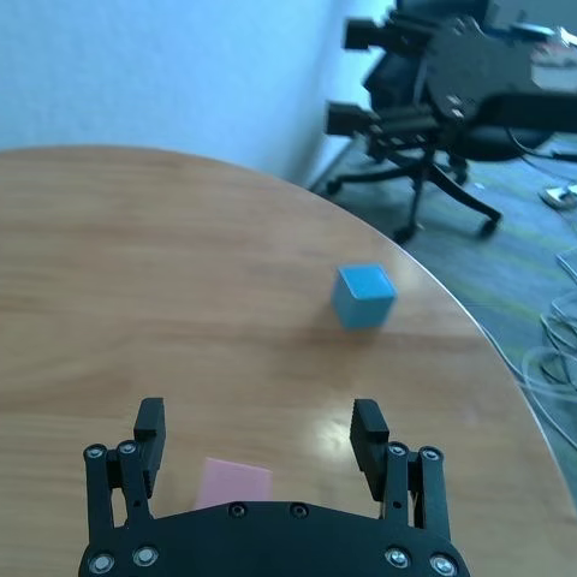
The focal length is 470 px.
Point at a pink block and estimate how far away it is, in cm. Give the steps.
Pixel: (235, 485)
Edge pixels: (201, 483), (272, 483)
Span in pixels = 272 - 201 = 71 px
True span ≈ 3.2 cm
Depth = focal length · true span / span in pixels = 470 · 3.2 / 71 = 21.2 cm
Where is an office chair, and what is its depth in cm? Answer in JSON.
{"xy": [424, 168], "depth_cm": 168.9}
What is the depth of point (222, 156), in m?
1.05
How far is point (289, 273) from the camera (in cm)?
35.7
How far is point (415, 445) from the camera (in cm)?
26.0
